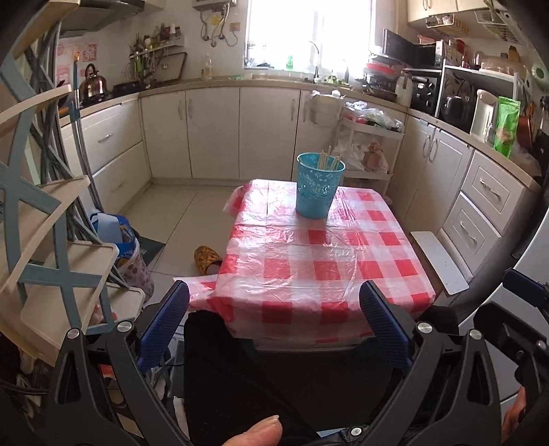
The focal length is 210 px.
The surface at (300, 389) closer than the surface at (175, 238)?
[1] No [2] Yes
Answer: 2
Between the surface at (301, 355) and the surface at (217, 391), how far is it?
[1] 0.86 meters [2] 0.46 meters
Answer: 2
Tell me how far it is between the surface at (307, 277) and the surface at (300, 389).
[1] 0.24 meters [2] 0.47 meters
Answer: 2
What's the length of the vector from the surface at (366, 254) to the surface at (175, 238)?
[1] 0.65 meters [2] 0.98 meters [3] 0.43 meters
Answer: 2
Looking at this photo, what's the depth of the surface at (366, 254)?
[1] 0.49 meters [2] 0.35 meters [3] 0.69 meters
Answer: 1
